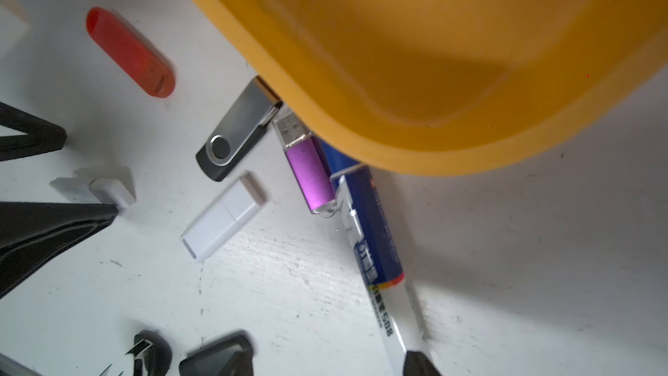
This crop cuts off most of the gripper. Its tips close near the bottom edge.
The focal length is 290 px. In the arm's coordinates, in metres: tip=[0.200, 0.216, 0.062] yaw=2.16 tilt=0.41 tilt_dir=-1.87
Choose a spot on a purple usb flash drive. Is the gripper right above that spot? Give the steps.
Purple usb flash drive: at (298, 141)
Spot straight below the gripper: (350, 289)
Gap right in the picture: about -0.025 m
Gap up in the picture: about 0.072 m
Picture right, in the arm's axes = (cos(yaw), sin(yaw)) = (cos(2.16), sin(2.16)) = (-0.556, 0.831)
Picture up, in the arm's axes = (-sin(yaw), cos(yaw)) = (-0.831, -0.556)
Move = gap right * picture right + gap up * picture up = -0.025 * (-0.556, 0.831) + 0.072 * (-0.831, -0.556) = (-0.046, -0.061) m
Goal = tip + move = (0.200, 0.216) + (-0.046, -0.061) = (0.154, 0.155) m
Length of the move = sqrt((-0.046)^2 + (-0.061)^2) = 0.076 m
Lined up (within 0.02 m)? 0.076 >= 0.02, so no
